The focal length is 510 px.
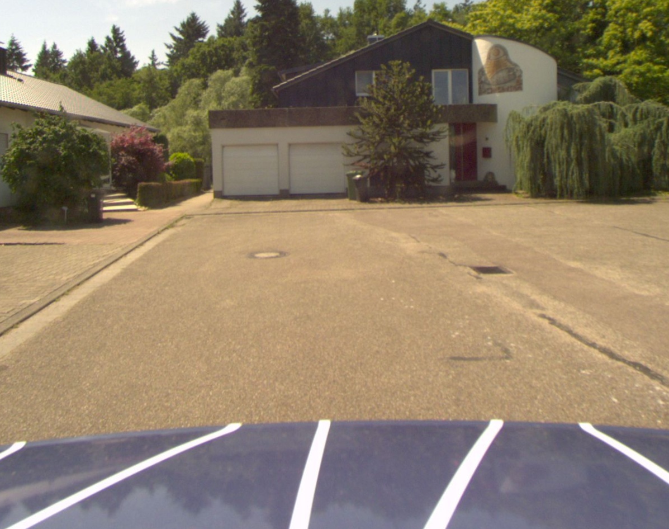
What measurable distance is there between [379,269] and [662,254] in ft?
16.0

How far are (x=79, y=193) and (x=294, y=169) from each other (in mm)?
8871

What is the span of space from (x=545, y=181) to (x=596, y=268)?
35.3 feet

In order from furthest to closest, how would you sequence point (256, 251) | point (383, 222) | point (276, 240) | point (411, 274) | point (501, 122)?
point (501, 122) → point (383, 222) → point (276, 240) → point (256, 251) → point (411, 274)

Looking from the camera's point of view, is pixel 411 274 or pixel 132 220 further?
pixel 132 220

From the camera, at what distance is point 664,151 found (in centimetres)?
1777

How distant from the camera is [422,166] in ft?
61.9

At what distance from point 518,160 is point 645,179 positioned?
4745mm

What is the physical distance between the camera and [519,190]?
18.6 meters

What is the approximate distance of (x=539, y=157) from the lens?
17.0 metres

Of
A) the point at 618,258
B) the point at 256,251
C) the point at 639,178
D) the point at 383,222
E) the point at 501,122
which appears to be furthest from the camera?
the point at 501,122

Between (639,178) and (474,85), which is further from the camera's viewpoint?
(474,85)

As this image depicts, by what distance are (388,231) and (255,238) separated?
3.16 m

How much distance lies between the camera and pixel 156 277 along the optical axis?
7.96 metres

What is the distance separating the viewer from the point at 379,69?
21.0 metres

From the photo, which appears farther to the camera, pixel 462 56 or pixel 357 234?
pixel 462 56

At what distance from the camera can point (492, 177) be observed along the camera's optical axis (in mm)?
20843

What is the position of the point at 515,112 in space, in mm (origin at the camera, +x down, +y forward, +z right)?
(-6157, 19959, 7339)

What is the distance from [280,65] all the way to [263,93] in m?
3.57

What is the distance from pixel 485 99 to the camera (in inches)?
810

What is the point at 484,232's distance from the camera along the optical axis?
11.6 metres

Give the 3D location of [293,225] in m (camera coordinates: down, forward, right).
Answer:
(-1.09, 13.68, -1.11)

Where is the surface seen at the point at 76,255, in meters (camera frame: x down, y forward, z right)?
(-0.20, 9.93, -4.99)
